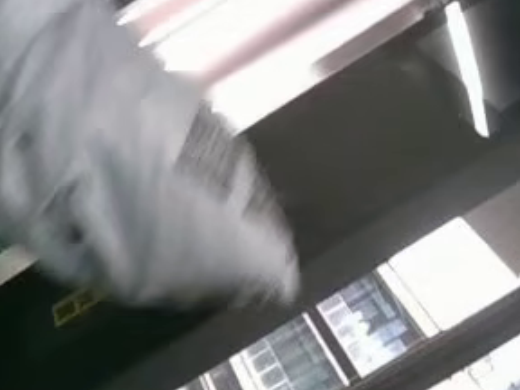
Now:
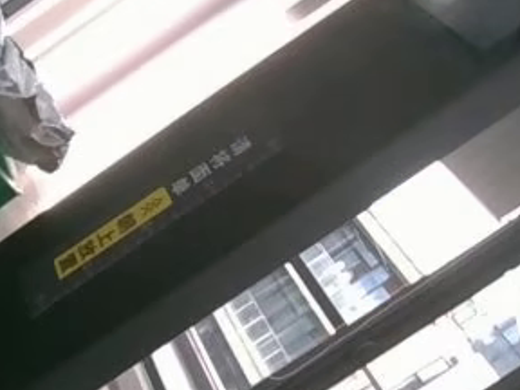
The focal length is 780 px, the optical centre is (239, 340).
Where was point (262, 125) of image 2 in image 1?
[276, 174]
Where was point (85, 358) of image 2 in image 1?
out of view
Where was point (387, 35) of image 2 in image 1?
[406, 90]
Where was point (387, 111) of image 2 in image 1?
[403, 166]
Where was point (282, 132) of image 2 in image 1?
[295, 184]
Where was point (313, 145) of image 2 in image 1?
[326, 198]
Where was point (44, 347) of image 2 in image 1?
out of view
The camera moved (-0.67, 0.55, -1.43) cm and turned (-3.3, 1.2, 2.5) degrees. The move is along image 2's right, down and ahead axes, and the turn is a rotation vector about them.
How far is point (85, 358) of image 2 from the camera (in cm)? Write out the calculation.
Match in image 1: out of view, so can't triangulate
Depth ≈ 44.8 cm
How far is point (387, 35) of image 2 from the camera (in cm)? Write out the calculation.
Match in image 1: (406, 90)
Lens distortion: small
Corrected for the turn = (406, 90) rotated by (3.3, -1.2, -2.5) degrees = (380, 34)
Disparity in x = 380 - 387 = -7 px, too small to triangulate
Depth ≈ 46.5 cm
